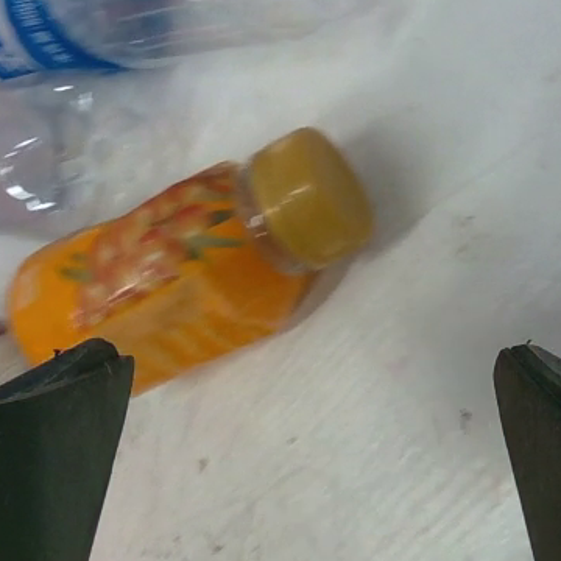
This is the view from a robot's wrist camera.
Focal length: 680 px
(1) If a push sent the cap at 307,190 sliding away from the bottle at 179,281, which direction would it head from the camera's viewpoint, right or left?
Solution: right
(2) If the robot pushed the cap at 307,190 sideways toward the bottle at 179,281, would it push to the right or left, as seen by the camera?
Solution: left
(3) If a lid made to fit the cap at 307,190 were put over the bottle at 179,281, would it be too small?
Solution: yes
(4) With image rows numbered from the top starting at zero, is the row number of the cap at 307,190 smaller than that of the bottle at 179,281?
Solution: yes
